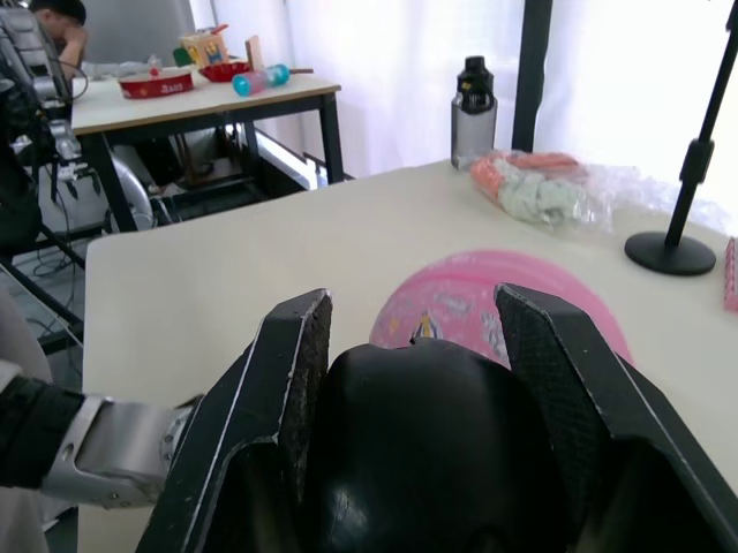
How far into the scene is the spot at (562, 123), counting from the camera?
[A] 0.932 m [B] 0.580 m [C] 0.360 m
A
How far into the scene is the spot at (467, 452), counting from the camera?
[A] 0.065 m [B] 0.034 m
A
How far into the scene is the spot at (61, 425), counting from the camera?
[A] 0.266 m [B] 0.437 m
A
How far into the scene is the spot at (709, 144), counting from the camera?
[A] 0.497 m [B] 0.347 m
A
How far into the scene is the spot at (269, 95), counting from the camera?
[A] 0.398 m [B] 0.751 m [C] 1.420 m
C
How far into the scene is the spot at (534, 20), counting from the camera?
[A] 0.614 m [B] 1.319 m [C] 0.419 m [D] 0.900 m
D
